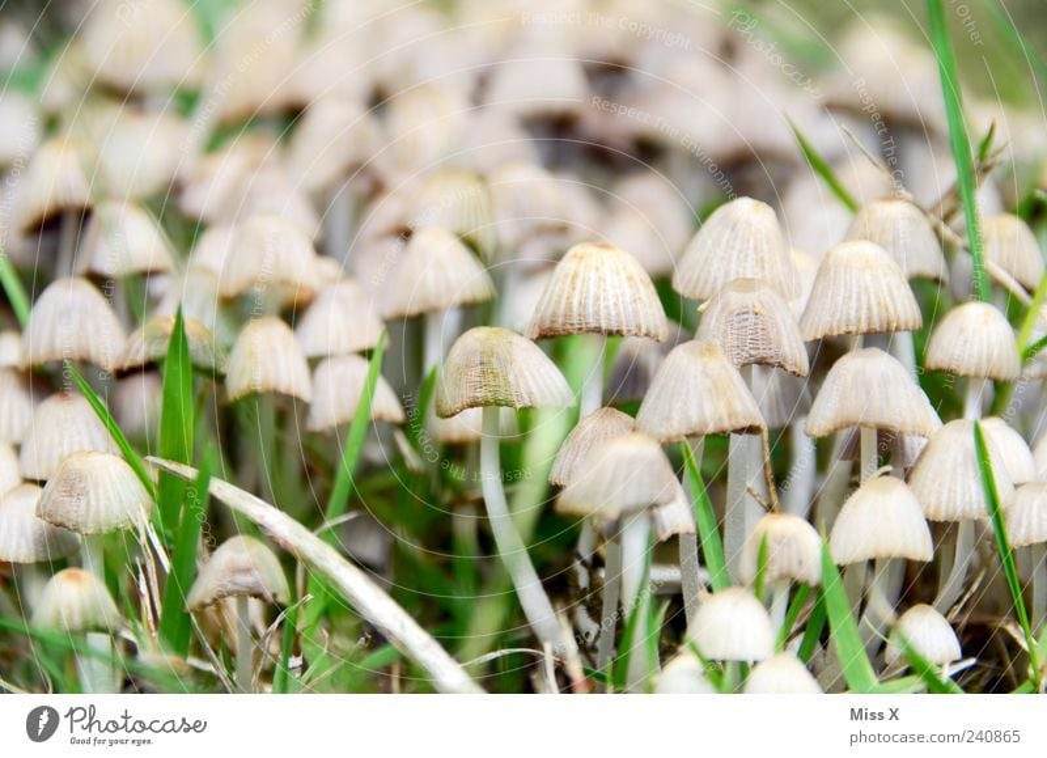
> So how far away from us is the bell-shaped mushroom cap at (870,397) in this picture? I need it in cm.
18.6
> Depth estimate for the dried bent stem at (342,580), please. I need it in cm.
19.3
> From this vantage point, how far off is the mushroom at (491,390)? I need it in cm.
18.4
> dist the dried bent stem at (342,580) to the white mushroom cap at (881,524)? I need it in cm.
5.6
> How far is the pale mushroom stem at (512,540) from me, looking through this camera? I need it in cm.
19.8
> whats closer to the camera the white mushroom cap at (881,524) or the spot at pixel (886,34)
white mushroom cap at (881,524)
